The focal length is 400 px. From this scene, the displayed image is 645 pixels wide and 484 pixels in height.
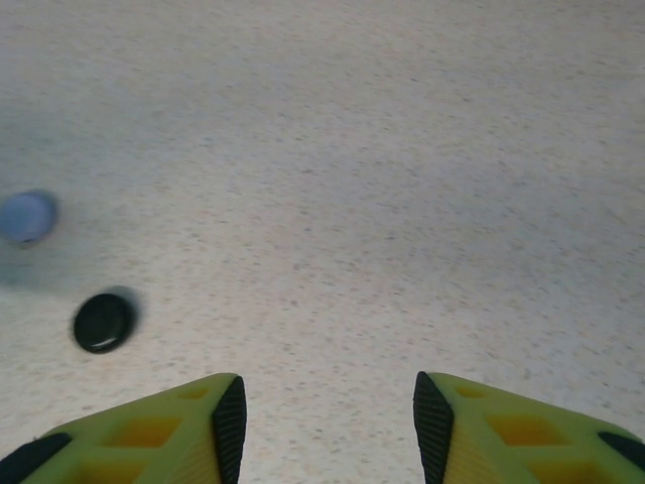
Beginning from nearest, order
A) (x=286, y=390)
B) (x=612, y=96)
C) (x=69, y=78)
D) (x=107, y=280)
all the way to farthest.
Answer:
1. (x=286, y=390)
2. (x=107, y=280)
3. (x=612, y=96)
4. (x=69, y=78)

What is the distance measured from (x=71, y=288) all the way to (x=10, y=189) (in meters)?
0.134

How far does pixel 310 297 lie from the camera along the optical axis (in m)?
0.333

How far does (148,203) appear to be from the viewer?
373 millimetres

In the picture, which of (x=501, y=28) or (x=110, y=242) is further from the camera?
(x=501, y=28)

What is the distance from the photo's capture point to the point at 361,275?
33.9cm

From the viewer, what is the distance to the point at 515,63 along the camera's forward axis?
1.389ft

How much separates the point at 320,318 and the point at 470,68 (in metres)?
0.313

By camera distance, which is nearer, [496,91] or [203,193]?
[203,193]

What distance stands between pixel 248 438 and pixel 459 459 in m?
0.264

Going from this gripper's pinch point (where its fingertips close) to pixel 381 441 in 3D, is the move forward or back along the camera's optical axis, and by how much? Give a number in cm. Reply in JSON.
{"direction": "forward", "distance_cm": 19.7}

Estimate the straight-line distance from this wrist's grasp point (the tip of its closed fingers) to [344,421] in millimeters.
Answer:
225

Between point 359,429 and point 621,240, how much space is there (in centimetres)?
27.8

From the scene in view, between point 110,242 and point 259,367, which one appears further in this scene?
point 110,242

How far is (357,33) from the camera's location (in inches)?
17.60

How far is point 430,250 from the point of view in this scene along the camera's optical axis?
345mm

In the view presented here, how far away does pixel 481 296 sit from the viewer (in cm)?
32.8

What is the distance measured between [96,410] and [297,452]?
161 millimetres

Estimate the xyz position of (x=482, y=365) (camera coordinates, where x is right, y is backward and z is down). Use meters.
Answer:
(0.124, -0.308, 0.094)

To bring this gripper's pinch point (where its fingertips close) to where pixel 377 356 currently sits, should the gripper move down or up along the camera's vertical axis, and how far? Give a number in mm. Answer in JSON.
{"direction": "down", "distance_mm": 53}

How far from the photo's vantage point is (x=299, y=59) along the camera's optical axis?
43.5 centimetres

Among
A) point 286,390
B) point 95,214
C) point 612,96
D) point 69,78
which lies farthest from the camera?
point 69,78

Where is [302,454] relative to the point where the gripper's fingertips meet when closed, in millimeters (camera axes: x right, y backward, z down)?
(-17, -195, 118)

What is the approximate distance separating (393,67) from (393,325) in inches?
11.01

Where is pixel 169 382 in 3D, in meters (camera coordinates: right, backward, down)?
(-0.122, -0.311, 0.108)

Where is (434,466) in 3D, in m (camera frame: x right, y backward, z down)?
(0.022, -0.079, 0.045)

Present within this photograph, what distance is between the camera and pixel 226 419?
7.8 centimetres
